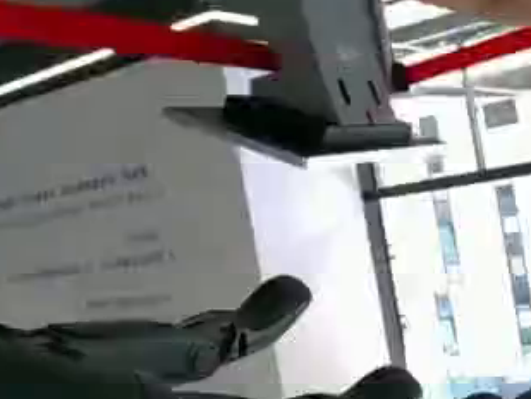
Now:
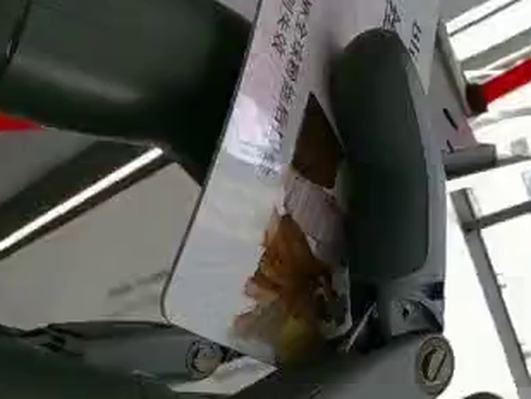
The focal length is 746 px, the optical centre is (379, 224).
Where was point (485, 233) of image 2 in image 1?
[383, 203]
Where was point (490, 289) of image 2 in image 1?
[379, 259]
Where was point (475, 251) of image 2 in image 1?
[371, 220]
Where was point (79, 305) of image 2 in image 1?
out of view
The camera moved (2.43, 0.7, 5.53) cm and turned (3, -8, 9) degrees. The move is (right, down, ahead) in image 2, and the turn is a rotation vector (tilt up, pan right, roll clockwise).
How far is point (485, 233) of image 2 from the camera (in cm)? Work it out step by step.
Match in image 1: (383, 203)
Lens distortion: small
Without the rotation = (383, 203) rotated by (-3, 8, -9) degrees = (487, 233)
Parallax in x = 487 − 485 = 2 px, too small to triangulate
Depth ≈ 398.8 cm
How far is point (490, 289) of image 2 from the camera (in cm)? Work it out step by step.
Match in image 1: (379, 259)
Lens distortion: small
Without the rotation = (379, 259) rotated by (-3, 8, -9) degrees = (492, 290)
Parallax in x = 492 − 490 = 2 px, too small to triangulate
Depth ≈ 391.5 cm
